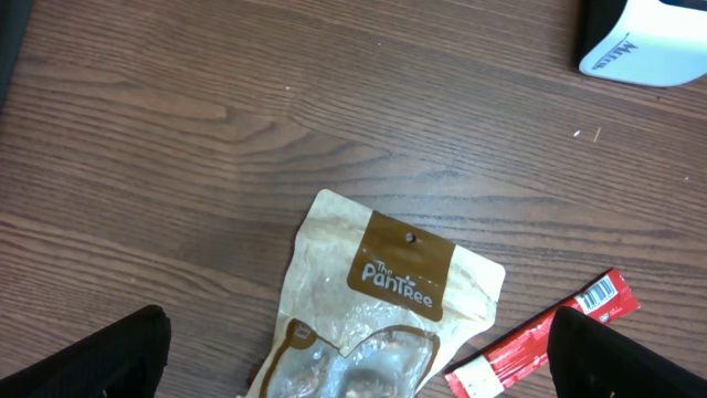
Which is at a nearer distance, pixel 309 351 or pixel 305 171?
pixel 309 351

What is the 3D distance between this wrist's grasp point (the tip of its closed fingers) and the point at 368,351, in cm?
17.2

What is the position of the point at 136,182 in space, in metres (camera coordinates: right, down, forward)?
(-0.170, -0.013, 0.277)

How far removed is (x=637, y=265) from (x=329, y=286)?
9.72 inches

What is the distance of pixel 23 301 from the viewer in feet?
0.880

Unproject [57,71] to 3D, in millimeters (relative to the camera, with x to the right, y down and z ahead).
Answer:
(-236, -102, 282)

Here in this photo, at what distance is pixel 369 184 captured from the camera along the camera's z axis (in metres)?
0.283

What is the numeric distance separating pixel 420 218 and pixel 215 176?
6.42 inches

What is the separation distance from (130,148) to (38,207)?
0.083 metres

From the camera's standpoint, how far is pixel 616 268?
0.283 m

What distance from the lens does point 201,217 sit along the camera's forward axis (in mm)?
277

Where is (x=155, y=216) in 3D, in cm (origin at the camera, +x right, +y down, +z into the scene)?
(-15.4, 1.2, 27.6)

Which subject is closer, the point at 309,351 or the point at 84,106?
the point at 309,351

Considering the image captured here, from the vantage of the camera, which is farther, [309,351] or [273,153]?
[273,153]

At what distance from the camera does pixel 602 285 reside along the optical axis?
277 millimetres

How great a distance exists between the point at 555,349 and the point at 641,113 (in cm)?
30.2

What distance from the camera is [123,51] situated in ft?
0.934

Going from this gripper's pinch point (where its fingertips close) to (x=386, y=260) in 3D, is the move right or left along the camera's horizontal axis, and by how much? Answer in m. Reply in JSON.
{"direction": "right", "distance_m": 0.023}

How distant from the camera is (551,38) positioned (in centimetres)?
29.7

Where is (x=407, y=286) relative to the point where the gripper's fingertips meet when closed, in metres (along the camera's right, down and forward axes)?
(0.038, 0.027, 0.156)

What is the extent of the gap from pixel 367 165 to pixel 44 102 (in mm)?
259

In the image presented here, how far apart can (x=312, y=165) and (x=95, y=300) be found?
0.636 ft

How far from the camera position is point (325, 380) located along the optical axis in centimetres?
25.5

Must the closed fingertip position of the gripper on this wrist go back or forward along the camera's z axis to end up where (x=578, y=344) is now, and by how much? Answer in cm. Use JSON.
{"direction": "back", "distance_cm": 1.8}

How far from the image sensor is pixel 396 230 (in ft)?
0.900
